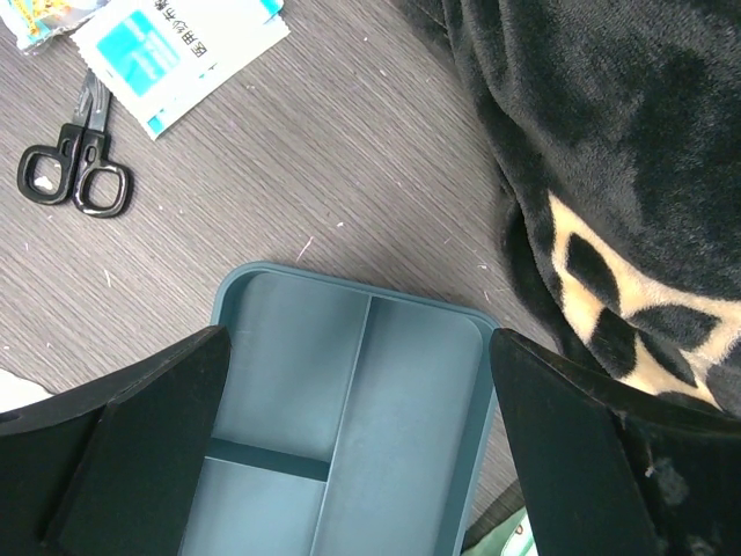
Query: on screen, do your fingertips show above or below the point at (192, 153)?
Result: Below.
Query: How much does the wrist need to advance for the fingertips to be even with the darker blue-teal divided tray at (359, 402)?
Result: 1.4 inches.
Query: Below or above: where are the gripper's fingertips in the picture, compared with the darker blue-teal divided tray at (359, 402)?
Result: Above.
